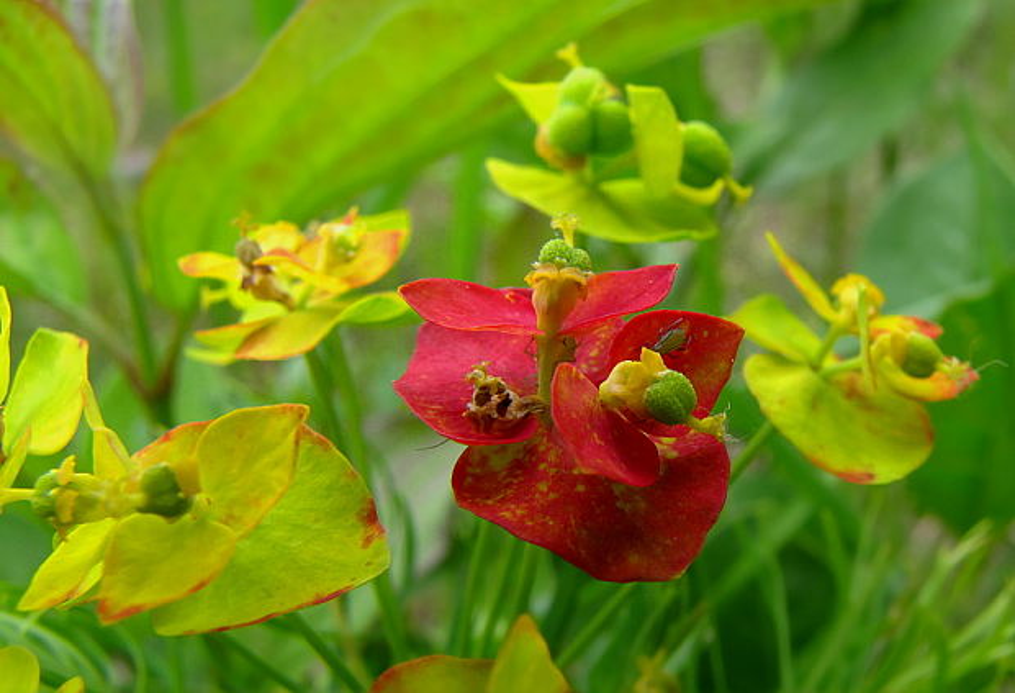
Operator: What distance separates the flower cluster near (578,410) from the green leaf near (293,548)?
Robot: 14 millimetres
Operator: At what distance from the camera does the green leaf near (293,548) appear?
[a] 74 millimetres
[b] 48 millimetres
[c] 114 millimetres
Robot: a
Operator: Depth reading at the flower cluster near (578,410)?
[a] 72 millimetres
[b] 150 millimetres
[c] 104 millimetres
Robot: a
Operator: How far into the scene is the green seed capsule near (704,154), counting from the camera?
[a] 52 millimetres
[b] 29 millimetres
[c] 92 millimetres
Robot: c
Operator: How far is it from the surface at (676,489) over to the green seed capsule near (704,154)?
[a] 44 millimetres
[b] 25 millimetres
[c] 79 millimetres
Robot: b
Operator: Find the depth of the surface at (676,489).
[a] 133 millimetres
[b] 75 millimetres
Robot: b
